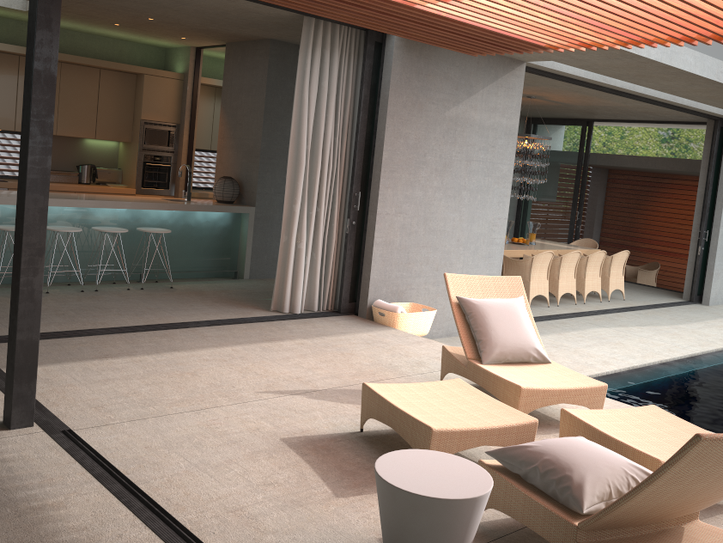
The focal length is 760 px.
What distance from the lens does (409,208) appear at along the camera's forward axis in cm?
801

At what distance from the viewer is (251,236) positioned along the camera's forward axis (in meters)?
9.33

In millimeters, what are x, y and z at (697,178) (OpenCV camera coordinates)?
(7941, -2208, 18016)

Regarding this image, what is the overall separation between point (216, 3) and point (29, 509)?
5.26m

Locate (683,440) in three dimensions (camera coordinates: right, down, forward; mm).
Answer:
(1746, 913, 4228)

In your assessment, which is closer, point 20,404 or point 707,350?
point 20,404

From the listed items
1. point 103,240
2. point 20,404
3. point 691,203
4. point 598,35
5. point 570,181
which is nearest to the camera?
point 20,404

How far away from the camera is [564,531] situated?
3062 millimetres

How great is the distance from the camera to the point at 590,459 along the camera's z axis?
10.8 ft

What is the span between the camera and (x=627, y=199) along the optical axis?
761 inches

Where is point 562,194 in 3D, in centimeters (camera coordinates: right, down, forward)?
(435, -167, 1645)

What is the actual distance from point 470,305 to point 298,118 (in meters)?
2.89

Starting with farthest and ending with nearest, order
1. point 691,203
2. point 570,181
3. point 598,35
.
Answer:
point 691,203 → point 570,181 → point 598,35

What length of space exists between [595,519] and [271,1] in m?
4.54

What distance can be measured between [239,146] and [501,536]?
7001mm

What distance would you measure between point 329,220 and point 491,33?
257 cm

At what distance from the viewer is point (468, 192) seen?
862 centimetres

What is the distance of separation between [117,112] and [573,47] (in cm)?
634

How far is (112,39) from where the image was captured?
34.0 ft

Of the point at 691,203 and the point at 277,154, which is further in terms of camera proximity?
the point at 691,203

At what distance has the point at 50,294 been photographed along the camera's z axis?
736cm

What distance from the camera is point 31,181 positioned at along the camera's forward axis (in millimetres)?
3829

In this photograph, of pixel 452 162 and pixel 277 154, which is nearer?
pixel 452 162
